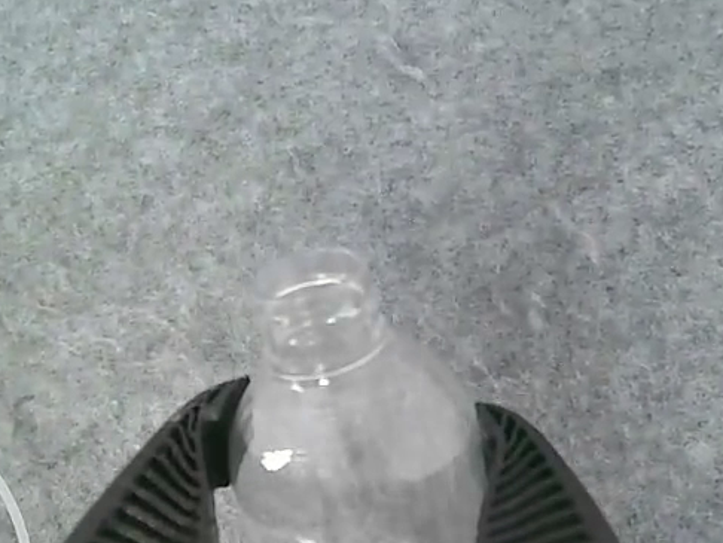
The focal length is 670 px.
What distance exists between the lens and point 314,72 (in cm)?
29.0

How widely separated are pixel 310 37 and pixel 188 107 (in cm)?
6.0

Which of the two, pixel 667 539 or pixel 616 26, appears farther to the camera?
pixel 616 26

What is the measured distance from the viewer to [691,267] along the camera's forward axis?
244mm

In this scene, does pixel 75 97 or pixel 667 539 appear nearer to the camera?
pixel 667 539

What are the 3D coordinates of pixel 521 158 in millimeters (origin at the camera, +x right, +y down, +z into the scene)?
(64, -45, 267)

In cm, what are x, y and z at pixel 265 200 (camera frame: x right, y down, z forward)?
(-3.8, -2.8, 27.1)

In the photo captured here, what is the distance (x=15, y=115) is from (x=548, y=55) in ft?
0.750

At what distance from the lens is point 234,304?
0.256 m

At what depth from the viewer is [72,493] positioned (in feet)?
0.779

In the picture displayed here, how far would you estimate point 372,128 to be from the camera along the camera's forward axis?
277 mm

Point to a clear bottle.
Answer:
[345, 467]

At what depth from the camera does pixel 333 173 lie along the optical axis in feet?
0.892

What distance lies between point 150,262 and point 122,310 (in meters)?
0.021

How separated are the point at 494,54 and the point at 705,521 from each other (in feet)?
0.644

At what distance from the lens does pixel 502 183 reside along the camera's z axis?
263 millimetres

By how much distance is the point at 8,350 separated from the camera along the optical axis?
0.855ft
